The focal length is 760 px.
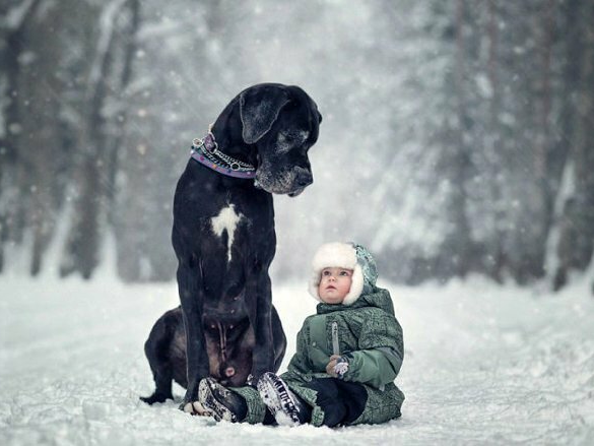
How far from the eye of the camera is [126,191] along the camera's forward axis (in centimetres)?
2174

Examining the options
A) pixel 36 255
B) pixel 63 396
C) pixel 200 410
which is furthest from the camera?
pixel 36 255

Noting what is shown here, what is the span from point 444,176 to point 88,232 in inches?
405

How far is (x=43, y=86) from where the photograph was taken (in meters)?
20.0

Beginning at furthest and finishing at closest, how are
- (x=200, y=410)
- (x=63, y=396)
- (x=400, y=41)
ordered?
(x=400, y=41) > (x=63, y=396) > (x=200, y=410)

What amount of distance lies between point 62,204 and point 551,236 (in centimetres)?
1331

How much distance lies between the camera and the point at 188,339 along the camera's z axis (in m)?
4.35

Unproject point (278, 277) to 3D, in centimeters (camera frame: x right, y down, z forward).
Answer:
(-59, 176, 2421)

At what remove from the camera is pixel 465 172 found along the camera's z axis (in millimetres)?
22104

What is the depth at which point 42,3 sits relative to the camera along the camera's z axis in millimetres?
20262

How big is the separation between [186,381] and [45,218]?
54.2 ft

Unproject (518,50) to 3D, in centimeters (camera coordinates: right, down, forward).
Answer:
(609, -475, 2101)

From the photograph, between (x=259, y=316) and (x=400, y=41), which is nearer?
(x=259, y=316)

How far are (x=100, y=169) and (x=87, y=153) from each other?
2.39 ft

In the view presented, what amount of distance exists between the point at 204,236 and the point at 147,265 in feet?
62.6

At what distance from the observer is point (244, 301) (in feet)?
14.7

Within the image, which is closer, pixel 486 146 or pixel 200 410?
pixel 200 410

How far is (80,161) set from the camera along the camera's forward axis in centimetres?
2042

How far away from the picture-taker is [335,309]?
4246 millimetres

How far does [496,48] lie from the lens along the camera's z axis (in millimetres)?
21437

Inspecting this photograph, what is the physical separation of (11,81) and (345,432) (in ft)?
60.9

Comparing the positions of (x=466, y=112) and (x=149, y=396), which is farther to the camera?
(x=466, y=112)

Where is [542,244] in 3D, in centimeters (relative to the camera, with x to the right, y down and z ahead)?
(655, 57, 2035)
